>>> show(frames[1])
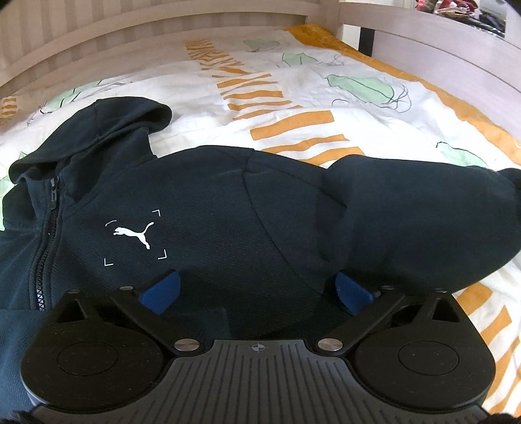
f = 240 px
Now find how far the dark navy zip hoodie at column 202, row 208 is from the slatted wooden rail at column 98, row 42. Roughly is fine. roughly 41 inches
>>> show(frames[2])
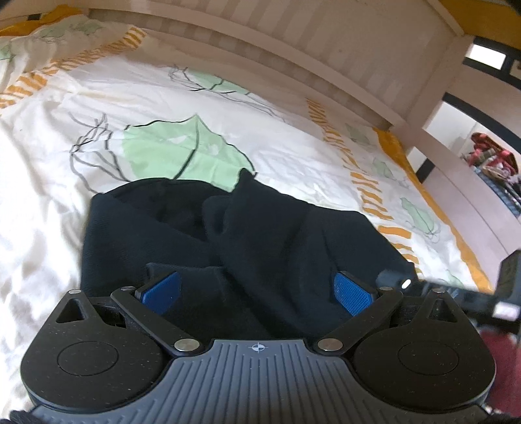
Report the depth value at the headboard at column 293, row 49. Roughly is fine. roughly 35 inches
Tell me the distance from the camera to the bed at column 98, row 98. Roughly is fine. roughly 14 inches
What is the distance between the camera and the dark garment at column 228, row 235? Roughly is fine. roughly 9 inches
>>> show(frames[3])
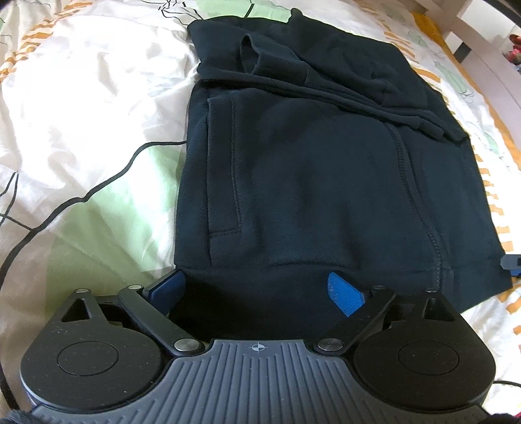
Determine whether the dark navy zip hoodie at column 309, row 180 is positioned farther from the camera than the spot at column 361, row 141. no
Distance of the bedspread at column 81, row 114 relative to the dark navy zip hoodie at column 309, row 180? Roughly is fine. roughly 8 inches
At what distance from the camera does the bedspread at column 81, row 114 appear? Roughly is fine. roughly 6 inches
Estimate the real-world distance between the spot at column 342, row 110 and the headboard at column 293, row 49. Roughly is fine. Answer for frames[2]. roughly 15 inches
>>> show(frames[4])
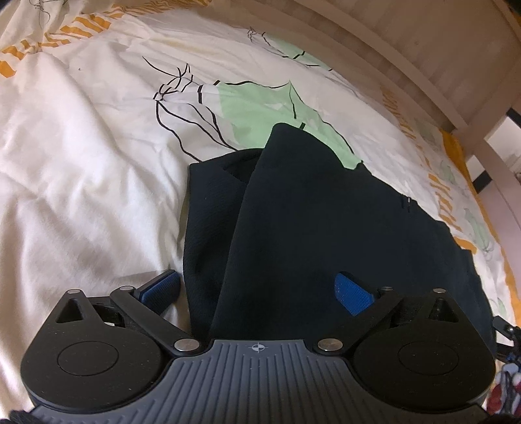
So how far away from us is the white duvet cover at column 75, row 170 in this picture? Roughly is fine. roughly 5 inches
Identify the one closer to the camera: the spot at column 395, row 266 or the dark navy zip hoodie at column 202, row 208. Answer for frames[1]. the spot at column 395, row 266
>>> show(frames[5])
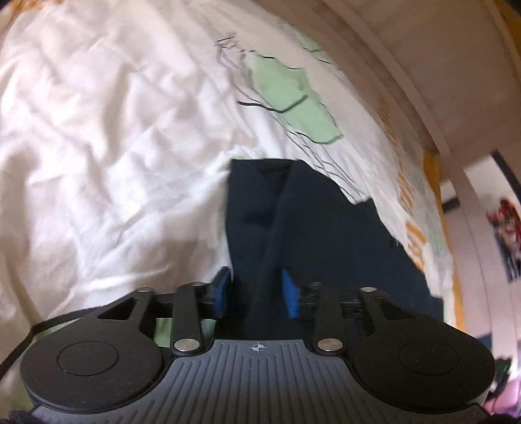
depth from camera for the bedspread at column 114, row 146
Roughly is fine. roughly 5 inches
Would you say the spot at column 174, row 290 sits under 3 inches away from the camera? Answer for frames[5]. no
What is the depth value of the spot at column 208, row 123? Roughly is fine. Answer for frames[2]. roughly 18 inches
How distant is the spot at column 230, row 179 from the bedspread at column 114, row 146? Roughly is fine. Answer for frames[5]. roughly 4 inches
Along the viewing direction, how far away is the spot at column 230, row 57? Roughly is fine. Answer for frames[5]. roughly 11 inches
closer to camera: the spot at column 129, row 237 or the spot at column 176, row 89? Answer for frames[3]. the spot at column 129, row 237
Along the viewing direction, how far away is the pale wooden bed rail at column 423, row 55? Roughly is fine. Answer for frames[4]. roughly 29 inches
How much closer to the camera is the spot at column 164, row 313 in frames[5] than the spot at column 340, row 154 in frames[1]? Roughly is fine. 5 inches
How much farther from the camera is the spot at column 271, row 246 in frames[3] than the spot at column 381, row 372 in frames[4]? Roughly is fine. 4 inches
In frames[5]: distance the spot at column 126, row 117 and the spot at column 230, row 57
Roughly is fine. roughly 8 inches
